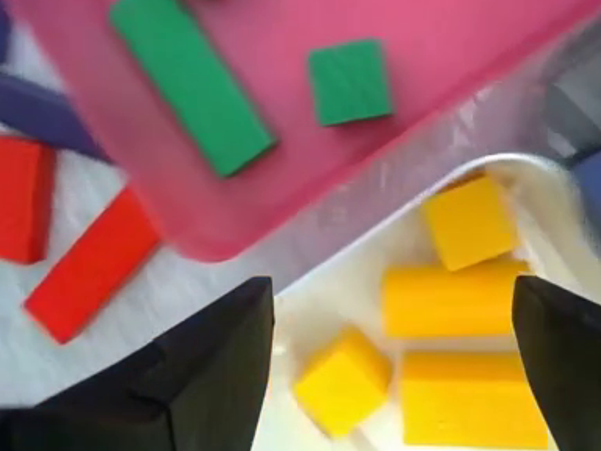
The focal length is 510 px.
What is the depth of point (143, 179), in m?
0.189
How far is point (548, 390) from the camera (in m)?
0.091
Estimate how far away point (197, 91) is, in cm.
22.3
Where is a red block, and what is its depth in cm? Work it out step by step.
Pixel: (19, 160)
Edges: (9, 259), (21, 139)
Size in the image = √((21 − 9)² + (259 − 139)²) = 121 px
Physical size ≈ 6.0 cm
Distance = focal length × physical size ÷ size in the image = 510 × 6.0 ÷ 121 = 25.3 cm
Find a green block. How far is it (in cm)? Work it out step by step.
Pixel: (154, 24)
Edges: (161, 96), (217, 56)
Size in the image = √((217 − 161)² + (96 − 56)²) = 69 px
Physical size ≈ 3.1 cm
Distance = focal length × physical size ÷ size in the image = 510 × 3.1 ÷ 69 = 22.9 cm
